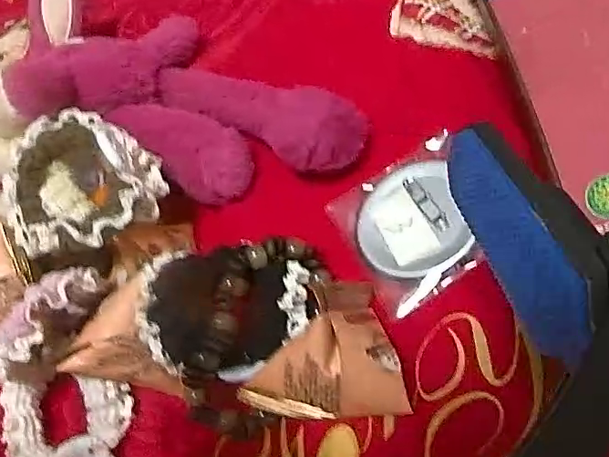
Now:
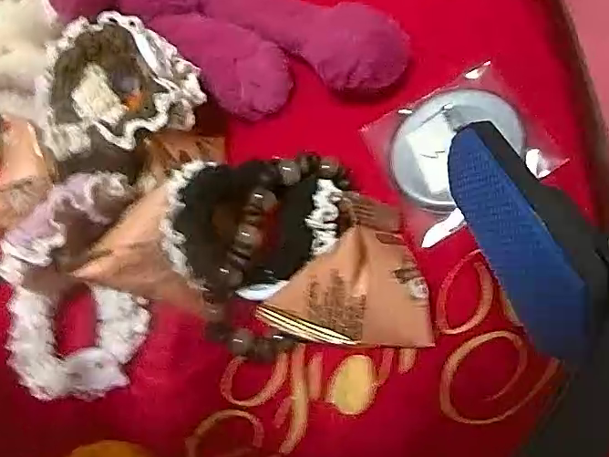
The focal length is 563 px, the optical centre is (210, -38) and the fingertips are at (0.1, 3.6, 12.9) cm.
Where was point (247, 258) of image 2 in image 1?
[223, 343]
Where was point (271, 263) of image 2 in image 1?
[247, 345]
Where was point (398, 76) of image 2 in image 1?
[358, 153]
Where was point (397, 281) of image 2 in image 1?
[370, 357]
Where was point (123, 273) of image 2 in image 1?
[104, 363]
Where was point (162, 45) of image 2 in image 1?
[123, 139]
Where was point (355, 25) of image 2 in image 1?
[312, 105]
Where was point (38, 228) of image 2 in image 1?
[17, 327]
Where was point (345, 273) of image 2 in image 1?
[318, 354]
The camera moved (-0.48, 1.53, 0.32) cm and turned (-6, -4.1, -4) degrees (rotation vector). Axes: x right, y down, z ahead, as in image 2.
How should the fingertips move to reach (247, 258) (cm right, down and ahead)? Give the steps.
In image 1: (223, 343)
Lens distortion: too large to triangulate
Estimated depth ≈ 18.0 cm
Right of the camera ≈ 1.3 cm
Down from the camera ≈ 10.5 cm
Offset = (right, down, depth) − fingertips = (1.3, 10.5, 18.0) − (0.1, 3.6, 12.9) = (1.2, 6.9, 5.1) cm
Is that point where the fingertips would close? no
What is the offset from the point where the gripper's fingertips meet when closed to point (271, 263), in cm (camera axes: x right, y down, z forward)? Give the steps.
In image 1: (247, 345)
Lens distortion: too large to triangulate
Estimated depth ≈ 18.0 cm
Right of the camera ≈ 2.2 cm
Down from the camera ≈ 10.7 cm
Offset = (right, down, depth) − fingertips = (2.2, 10.7, 18.0) − (0.1, 3.6, 12.9) = (2.1, 7.1, 5.1) cm
Is that point where the fingertips would close? no
